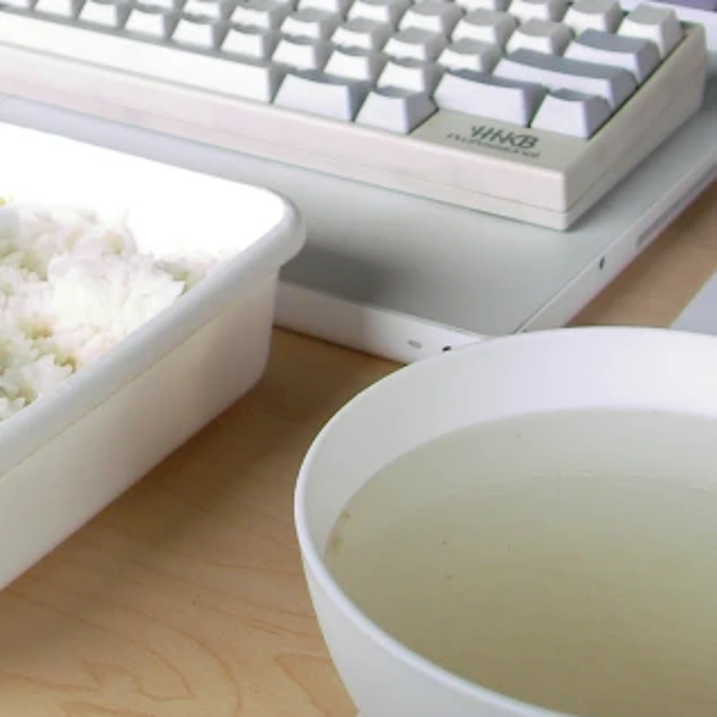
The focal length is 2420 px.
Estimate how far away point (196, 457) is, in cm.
62.5
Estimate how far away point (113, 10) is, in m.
0.756
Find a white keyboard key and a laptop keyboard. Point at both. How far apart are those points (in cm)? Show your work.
White keyboard key: pixel (567, 75), depth ≈ 69.9 cm
Laptop keyboard: pixel (284, 50), depth ≈ 72.7 cm
Gap in the image plane ≈ 8.0 cm
Depth gap = 72.7 − 69.9 = 2.8 cm
Straight-line distance = √(gap in the image plane² + depth gap²) = √(8.0² + 2.8²) = 8.5 cm
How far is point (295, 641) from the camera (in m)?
0.575
